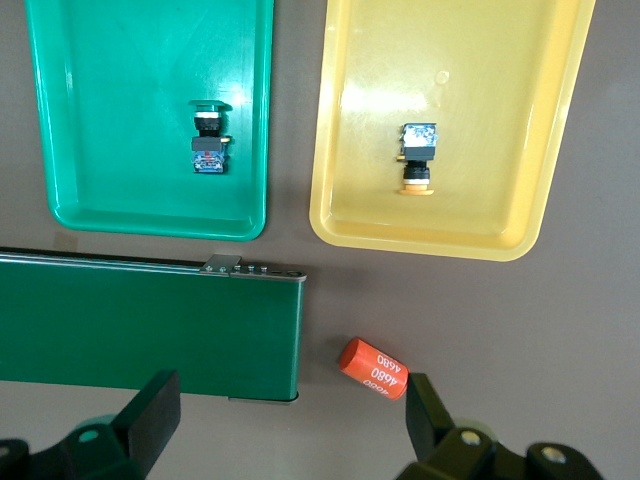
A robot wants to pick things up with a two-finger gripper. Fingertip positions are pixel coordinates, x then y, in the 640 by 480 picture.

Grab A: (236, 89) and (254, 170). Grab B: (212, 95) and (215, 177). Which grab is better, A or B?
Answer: B

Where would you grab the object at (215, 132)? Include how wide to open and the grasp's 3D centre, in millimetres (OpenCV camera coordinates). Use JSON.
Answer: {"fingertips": [[189, 138], [238, 134]], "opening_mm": 57, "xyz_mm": [-123, -119, 439]}

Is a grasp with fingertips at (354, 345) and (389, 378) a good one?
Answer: No

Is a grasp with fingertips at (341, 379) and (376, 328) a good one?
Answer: Yes

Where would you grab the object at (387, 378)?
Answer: [[349, 380], [385, 337]]

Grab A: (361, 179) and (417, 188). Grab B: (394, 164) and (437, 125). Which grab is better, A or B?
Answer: B

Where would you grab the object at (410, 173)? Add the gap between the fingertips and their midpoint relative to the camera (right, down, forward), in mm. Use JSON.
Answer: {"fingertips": [[387, 159], [438, 158]], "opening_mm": 58, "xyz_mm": [103, -94, 442]}

